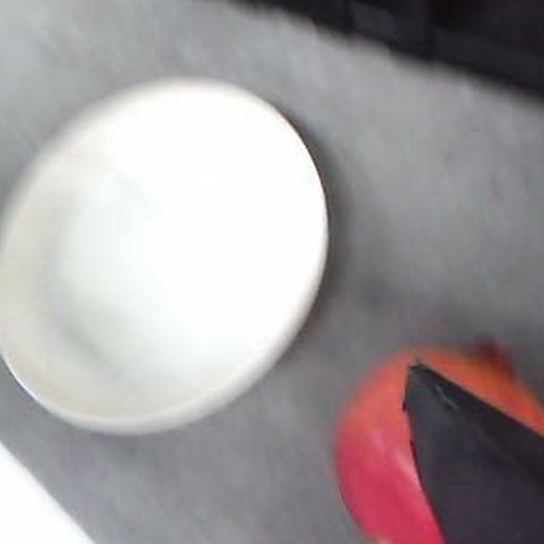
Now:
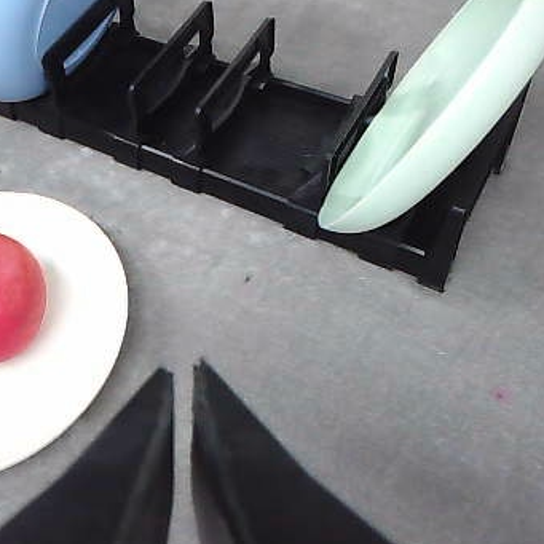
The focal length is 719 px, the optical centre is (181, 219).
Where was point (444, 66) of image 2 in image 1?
out of view
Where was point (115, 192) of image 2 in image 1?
[318, 71]
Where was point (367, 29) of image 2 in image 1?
out of view
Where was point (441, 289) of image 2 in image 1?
out of view
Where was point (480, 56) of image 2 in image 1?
out of view
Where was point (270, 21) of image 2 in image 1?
out of view
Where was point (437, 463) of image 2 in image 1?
out of view
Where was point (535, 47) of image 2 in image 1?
out of view
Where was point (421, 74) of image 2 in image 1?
out of view
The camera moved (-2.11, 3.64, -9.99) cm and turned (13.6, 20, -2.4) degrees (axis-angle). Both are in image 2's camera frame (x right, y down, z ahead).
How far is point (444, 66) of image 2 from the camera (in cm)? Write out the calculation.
Same point in image 1: out of view, so can't triangulate
Depth by eye: about 48.1 cm
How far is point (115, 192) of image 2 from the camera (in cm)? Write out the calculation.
Same point in image 1: (318, 71)
Lens distortion: small
Corrected for the turn = (318, 71) rotated by (-13.6, -20, 2.4) degrees = (65, 246)
Disparity in y = 246 - 192 = 54 px
Pixels from centre = 246 - 219 = 27 px
Depth = (focal length * move down - pixels from centre * move ahead) / disparity = (719 * 3.64 - 27 * (-9.99)) / 54 = (2617.16 - (-269.73)) / 54 = 2886.89 / 54 = 53.5 cm
